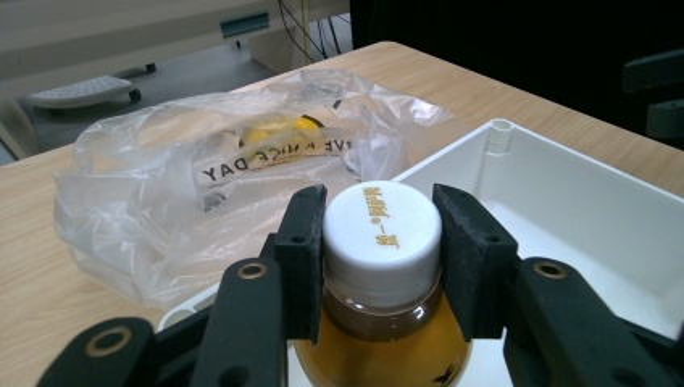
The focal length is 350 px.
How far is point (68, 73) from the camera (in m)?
1.16
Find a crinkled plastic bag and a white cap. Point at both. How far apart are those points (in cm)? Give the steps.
Crinkled plastic bag: pixel (192, 166), depth ≈ 30.6 cm
White cap: pixel (387, 281), depth ≈ 7.7 cm
Difference in the image plane ≈ 14.7 cm
Depth difference = 30.6 − 7.7 = 22.9 cm
Total distance = √(difference in the image plane² + depth difference²) = √(14.7² + 22.9²) = 27.2 cm
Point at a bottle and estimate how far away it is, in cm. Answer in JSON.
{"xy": [392, 342], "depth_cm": 8.3}
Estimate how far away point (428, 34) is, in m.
1.45
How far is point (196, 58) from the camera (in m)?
2.09
